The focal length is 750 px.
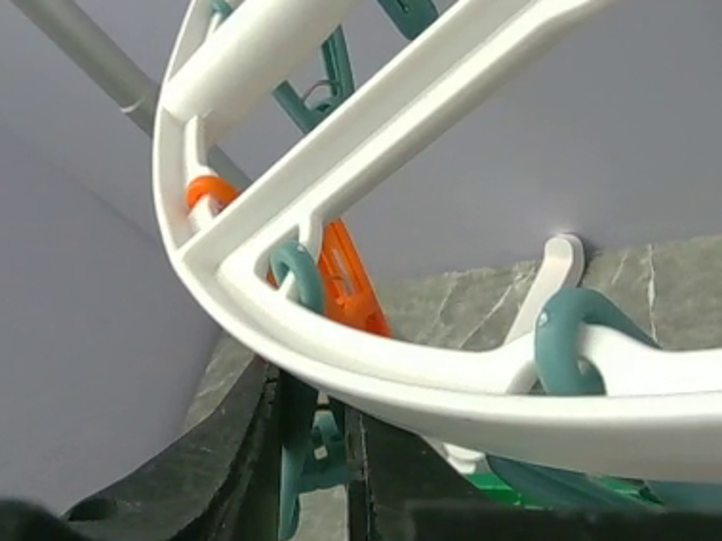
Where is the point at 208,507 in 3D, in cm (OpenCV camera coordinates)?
(-1.5, 2.4, 7.5)

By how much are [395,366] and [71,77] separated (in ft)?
2.21

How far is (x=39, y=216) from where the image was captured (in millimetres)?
813

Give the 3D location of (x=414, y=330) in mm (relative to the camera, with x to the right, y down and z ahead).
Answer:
(52, 59, 733)

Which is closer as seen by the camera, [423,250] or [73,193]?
[423,250]

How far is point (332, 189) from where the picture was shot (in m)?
0.13

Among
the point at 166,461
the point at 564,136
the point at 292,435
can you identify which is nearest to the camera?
the point at 166,461

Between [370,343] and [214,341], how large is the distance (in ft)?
2.87

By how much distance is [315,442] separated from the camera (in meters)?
0.14

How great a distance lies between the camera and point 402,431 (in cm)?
10.1

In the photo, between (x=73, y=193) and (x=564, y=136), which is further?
(x=73, y=193)

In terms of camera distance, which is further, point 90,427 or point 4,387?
point 90,427

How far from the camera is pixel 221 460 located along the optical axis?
0.297 ft

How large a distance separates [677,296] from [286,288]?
51.8 centimetres

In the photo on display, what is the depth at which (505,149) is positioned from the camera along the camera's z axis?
0.59 m

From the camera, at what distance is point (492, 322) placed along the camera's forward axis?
67.6 centimetres

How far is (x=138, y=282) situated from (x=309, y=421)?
80.5 centimetres

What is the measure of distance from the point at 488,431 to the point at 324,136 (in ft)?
0.19

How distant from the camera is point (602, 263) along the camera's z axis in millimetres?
637

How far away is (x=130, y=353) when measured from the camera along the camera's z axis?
34.31 inches

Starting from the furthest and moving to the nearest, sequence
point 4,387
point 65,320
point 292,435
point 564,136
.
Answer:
point 65,320 → point 4,387 → point 564,136 → point 292,435

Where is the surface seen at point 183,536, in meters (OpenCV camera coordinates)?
(-0.015, 0.023, 0.063)

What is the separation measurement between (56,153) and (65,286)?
0.481ft
